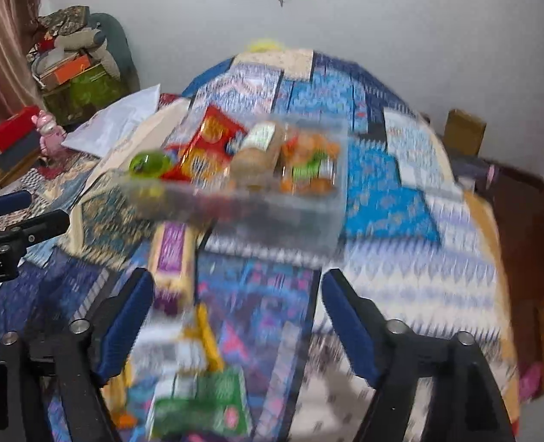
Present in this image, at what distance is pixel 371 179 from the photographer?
34.9 centimetres

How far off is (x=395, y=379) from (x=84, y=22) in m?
2.05

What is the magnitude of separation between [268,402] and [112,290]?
0.19m

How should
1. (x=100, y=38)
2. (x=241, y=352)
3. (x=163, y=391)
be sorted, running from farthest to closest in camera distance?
1. (x=100, y=38)
2. (x=241, y=352)
3. (x=163, y=391)

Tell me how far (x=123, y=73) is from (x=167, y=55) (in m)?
0.31

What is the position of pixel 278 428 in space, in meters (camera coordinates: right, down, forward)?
(0.011, 0.153, 0.152)

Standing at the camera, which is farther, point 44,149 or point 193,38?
point 193,38

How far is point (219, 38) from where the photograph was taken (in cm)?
118.6

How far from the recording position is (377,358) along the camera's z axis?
0.07 meters

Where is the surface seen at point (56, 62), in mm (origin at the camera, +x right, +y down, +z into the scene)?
(-1226, -924, 956)

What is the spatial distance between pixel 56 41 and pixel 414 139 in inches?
78.67

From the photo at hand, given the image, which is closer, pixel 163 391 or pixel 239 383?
pixel 163 391

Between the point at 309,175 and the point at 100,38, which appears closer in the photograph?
the point at 309,175

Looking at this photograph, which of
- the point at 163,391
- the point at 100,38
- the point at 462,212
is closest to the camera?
the point at 163,391

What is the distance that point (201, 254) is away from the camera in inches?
10.72

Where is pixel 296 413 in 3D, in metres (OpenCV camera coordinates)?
(0.023, 0.143, 0.160)

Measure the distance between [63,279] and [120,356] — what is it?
0.26 meters

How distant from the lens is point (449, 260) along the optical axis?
0.25 meters

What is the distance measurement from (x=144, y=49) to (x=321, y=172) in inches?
66.51

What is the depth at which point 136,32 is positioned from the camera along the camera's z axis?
3.877 ft

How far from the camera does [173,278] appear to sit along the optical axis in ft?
0.70

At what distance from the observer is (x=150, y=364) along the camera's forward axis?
6.69 inches

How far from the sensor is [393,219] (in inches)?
11.36
